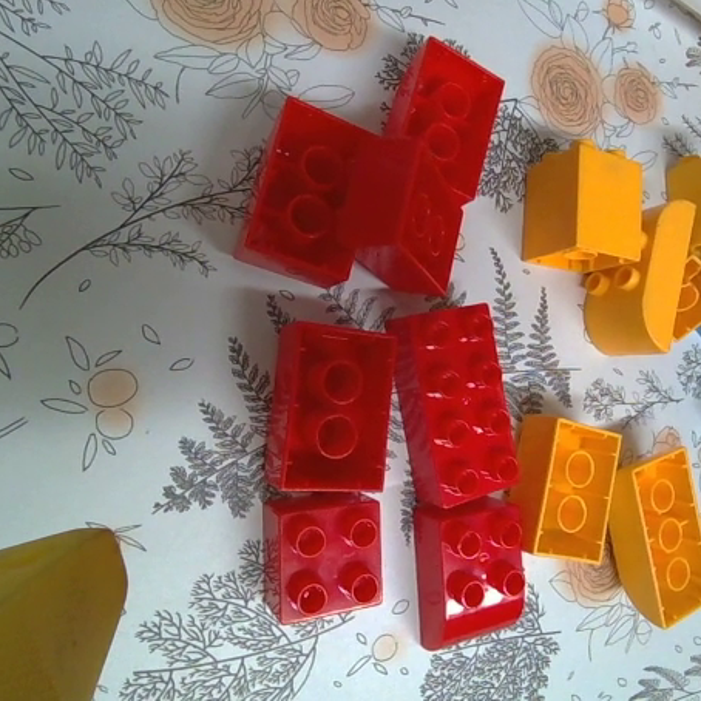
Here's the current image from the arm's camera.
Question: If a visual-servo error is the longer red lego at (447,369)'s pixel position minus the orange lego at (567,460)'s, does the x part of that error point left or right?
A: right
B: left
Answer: B: left

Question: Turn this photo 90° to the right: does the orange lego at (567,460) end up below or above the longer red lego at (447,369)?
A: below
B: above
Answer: A: below

